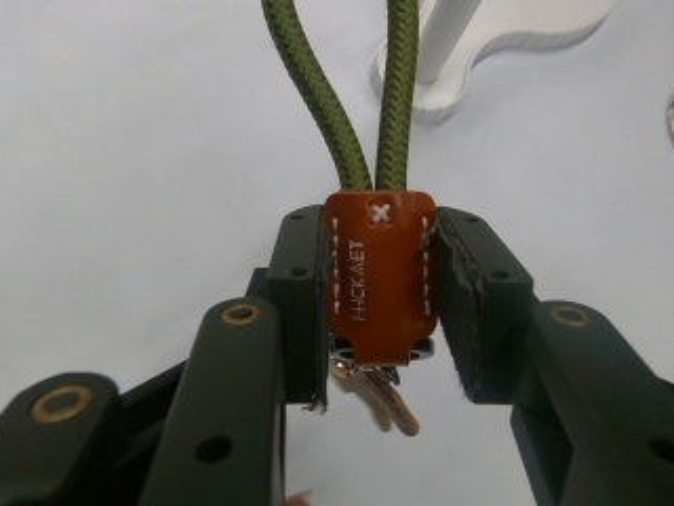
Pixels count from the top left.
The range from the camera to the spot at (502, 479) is twenty-three centimetres.
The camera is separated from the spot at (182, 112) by twenty-six centimetres.
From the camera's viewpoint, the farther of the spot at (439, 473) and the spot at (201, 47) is the spot at (201, 47).
